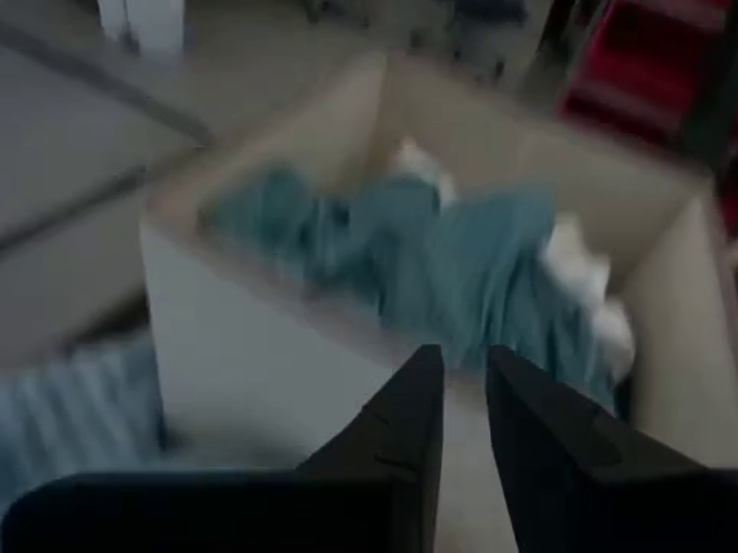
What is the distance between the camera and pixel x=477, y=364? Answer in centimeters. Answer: roughly 25.9 cm
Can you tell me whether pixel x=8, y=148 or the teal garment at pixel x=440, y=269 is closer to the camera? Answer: the teal garment at pixel x=440, y=269
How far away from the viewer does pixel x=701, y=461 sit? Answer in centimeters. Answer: roughly 21.7 cm
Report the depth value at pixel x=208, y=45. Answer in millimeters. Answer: roughly 2594 mm
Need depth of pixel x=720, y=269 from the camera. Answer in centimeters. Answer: roughly 27.7 cm
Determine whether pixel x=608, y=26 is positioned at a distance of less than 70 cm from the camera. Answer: no
